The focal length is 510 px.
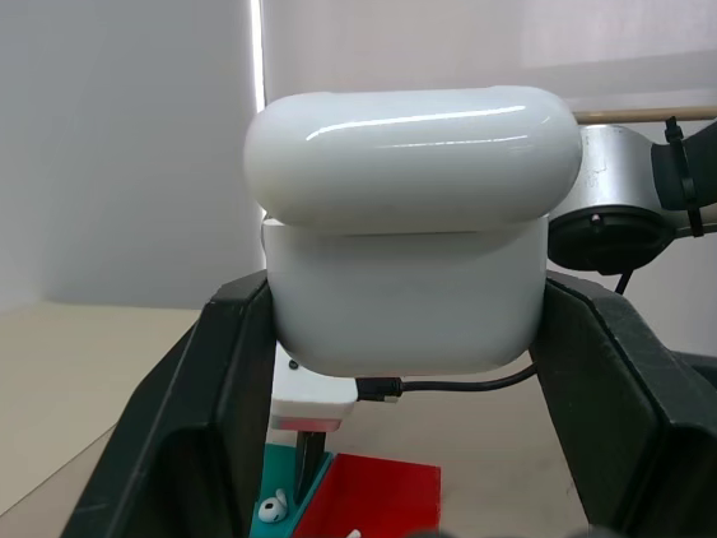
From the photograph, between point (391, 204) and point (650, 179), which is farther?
point (650, 179)

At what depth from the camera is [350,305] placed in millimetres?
87

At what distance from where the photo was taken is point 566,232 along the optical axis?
0.946ft

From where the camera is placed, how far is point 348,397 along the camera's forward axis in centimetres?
26.1

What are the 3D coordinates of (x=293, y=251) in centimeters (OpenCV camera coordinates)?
(-1.1, -0.3, 8.4)

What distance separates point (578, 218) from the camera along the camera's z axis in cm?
28.2

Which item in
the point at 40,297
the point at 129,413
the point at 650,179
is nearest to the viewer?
the point at 129,413

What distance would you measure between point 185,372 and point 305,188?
30 millimetres

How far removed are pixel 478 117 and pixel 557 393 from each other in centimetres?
4.8

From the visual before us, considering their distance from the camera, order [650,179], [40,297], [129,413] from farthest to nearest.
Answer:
[40,297] > [650,179] > [129,413]

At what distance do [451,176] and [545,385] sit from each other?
0.147 feet

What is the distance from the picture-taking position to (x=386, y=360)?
0.090m

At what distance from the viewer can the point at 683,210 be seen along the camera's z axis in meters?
0.285

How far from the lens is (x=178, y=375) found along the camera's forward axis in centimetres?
6.5

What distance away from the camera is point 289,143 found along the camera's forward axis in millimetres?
70

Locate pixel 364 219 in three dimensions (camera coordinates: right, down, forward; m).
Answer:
(0.001, -0.007, 0.074)

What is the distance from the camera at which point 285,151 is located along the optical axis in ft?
0.229

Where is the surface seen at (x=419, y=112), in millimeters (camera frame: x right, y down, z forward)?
(9, -22, 70)

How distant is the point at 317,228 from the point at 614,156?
0.262 m

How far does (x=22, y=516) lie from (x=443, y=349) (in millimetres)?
376

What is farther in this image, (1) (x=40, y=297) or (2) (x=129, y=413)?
(1) (x=40, y=297)

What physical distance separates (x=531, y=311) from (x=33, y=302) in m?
0.936

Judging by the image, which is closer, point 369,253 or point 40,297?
point 369,253
